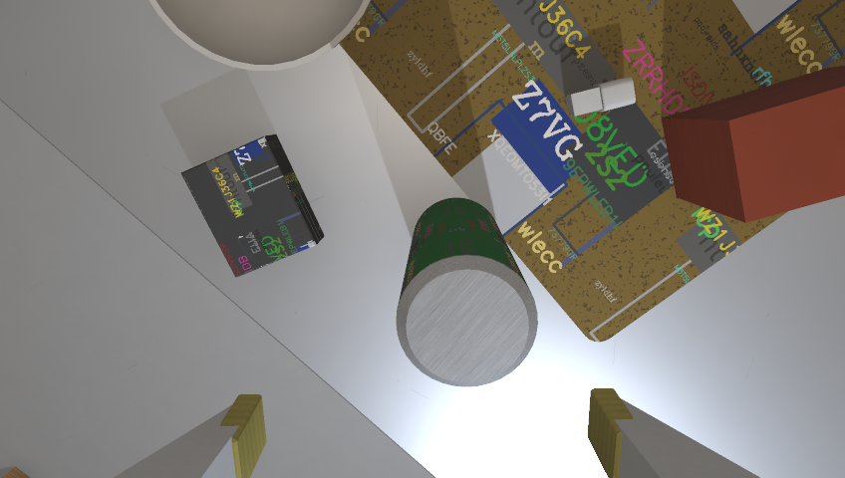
How far away from the viewer does the block at pixel (762, 147) sit, in inches?
Around 9.0 in
What is the two-direction offset between the gripper axis and the block at pixel (762, 147), in inches?
6.0 in to the right, 1.8 in up
How far above or below the gripper's pointing line does the plug sit in the in-hand camera, in inches?
2.8 in up
How far is the plug displaced sideways from the gripper fingers, in inches?
3.8 in to the right
How far left or right of the fingertips is the point at (831, 188), in inches?
7.3 in to the right
What's the distance from the claw tips to the box at pixel (254, 205), in inches?
Around 8.5 in
What is the distance between the camera and the can, in inches?
Around 7.3 in
